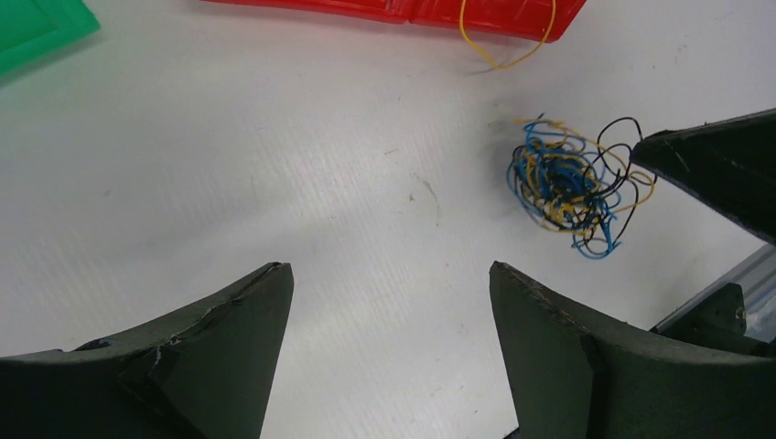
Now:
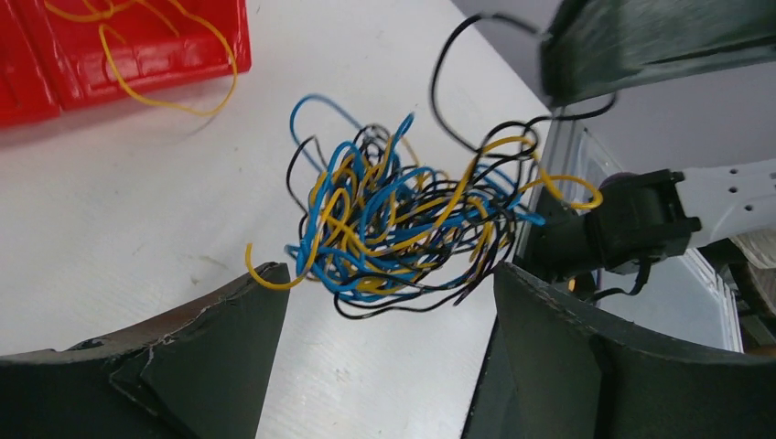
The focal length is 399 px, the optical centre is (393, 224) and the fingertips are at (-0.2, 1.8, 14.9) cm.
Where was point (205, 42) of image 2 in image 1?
[540, 7]
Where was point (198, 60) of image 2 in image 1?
[523, 20]
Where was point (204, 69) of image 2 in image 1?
[523, 28]
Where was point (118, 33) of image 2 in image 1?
out of view
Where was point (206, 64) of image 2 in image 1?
[527, 25]
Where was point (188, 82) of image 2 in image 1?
[503, 34]
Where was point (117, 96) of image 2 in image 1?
[448, 25]
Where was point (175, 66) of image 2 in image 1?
[504, 18]
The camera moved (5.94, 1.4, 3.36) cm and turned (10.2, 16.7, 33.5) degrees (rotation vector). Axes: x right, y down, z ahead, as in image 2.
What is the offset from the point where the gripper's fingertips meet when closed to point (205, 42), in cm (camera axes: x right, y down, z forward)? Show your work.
Same point in image 1: (540, 7)
Lens distortion: small
Without the rotation = (540, 7) rotated by (-10.2, -16.7, -33.5) degrees = (308, 84)
Disparity in x = 308 - 205 = 103 px
Pixels from centre = 308 - 393 = -85 px
Depth = (focal length · move right - pixels from centre · move ahead) / disparity = (399 · 5.94 - (-85) · 3.36) / 103 = (2370.06 - (-285.6)) / 103 = 2655.66 / 103 = 25.8 cm
Right of the camera ≈ -12.3 cm
Down from the camera ≈ -11.9 cm
Offset = (right, down, depth) - fingertips = (-12.3, -11.9, 25.8) - (-0.2, 1.8, 14.9) = (-12.1, -13.7, 10.9) cm
Is that point where the fingertips would close? no
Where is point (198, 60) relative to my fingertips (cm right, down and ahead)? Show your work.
Same point in image 1: (523, 20)
Lens distortion: small
Without the rotation = (523, 20) rotated by (-10.2, -16.7, -33.5) degrees = (301, 99)
Disparity in x = 301 - 198 = 103 px
Pixels from centre = 301 - 393 = -92 px
Depth = (focal length · move right - pixels from centre · move ahead) / disparity = (399 · 5.94 - (-92) · 3.36) / 103 = (2370.06 - (-309.12)) / 103 = 2679.18 / 103 = 26.0 cm
Right of the camera ≈ -12.9 cm
Down from the camera ≈ -10.8 cm
Offset = (right, down, depth) - fingertips = (-12.9, -10.8, 26.0) - (-0.2, 1.8, 14.9) = (-12.7, -12.6, 11.1) cm
Is that point where the fingertips would close? no
